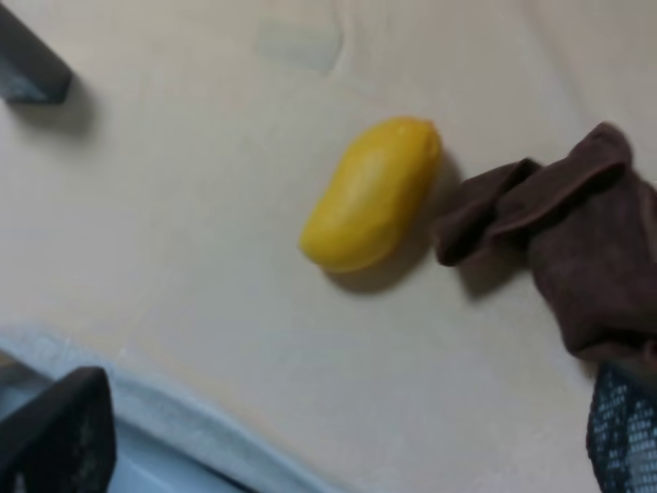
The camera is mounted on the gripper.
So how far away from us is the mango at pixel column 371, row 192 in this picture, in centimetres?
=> 39.3 cm
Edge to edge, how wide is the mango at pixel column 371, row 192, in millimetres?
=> 61 mm
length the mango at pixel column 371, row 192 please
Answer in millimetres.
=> 116 mm
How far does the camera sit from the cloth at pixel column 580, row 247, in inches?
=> 14.2 in
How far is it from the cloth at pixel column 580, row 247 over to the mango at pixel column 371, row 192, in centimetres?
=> 12.7 cm
